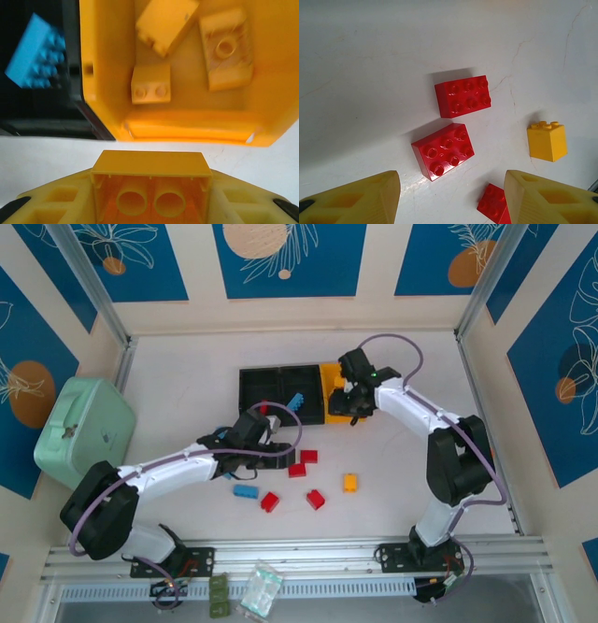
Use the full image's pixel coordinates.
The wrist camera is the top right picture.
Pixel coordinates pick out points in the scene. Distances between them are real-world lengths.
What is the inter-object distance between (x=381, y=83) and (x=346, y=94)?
0.027 m

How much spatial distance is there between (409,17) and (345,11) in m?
0.050

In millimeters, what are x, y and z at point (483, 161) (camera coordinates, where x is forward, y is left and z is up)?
(201, -38, -55)

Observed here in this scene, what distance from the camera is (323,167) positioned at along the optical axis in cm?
12.8

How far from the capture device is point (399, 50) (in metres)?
0.155

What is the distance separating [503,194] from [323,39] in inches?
7.97

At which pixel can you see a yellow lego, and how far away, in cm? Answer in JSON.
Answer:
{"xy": [546, 140], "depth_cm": 21.7}

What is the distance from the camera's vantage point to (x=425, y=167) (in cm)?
14.7

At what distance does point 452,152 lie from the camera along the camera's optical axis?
159mm

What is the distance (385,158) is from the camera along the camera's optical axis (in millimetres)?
149

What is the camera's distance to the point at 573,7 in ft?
0.977

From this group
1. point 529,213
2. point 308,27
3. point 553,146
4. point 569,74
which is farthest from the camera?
point 569,74

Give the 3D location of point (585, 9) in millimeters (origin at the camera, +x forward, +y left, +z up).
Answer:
(317, -238, 178)

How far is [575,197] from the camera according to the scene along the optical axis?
6.4 centimetres

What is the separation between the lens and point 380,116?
0.147 meters

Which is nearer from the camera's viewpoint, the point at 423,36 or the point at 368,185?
the point at 368,185

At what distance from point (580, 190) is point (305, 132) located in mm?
157

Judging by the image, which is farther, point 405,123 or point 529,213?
point 405,123
